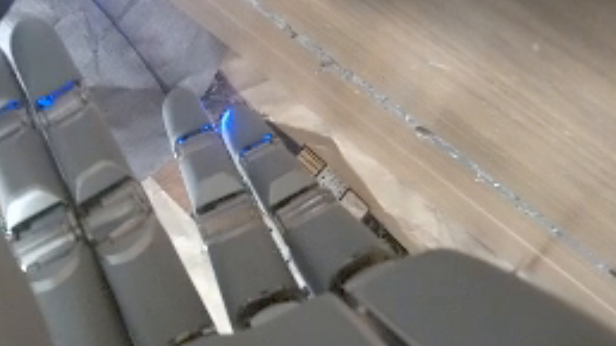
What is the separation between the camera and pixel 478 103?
0.206m

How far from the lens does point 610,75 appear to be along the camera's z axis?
0.135 m

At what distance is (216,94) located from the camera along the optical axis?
553 mm

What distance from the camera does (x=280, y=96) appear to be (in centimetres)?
55.3

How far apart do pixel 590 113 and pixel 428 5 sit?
0.047 m

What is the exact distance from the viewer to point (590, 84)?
0.144 meters

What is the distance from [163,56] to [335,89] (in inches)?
10.34

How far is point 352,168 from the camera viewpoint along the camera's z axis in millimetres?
564

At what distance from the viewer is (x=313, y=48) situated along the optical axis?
0.973 feet

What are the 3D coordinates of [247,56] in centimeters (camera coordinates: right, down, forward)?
(-6.2, -10.2, 51.9)

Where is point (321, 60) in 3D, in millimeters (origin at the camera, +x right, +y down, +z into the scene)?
(4, -57, 311)

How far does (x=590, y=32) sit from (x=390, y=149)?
31.6 centimetres

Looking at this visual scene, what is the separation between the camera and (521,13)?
0.134 meters

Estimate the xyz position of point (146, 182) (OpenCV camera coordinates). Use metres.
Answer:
(-0.167, 0.009, 0.531)

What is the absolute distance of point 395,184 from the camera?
1.861 ft

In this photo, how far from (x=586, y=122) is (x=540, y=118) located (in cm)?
1.8
